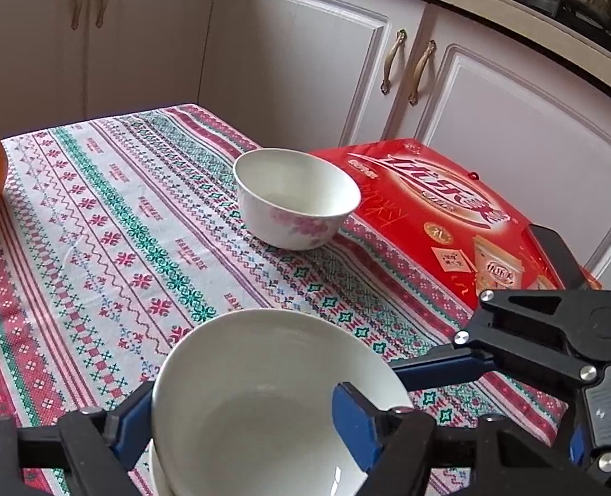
How far is the plain white bowl at <271, 408> from the patterned tablecloth at <75, 262>? A rough figure will do.
roughly 8 inches
More than 3 inches between the camera and point <313, 446>? Yes or no?
yes
How far does point <270, 186> sit from point <296, 140>? A rough figure will do.
roughly 27 inches
Quick check: how far is point <154, 45> from point <313, 446>? A rough figure will do.
roughly 45 inches
Which of these two is further from the camera: point <270, 186>, the plain white bowl at <271, 408>?
point <270, 186>
Is point <13, 458> or the patterned tablecloth at <75, 262> the nearer one?
point <13, 458>
Range to point <259, 289>? A rough figure will do.
roughly 13 inches
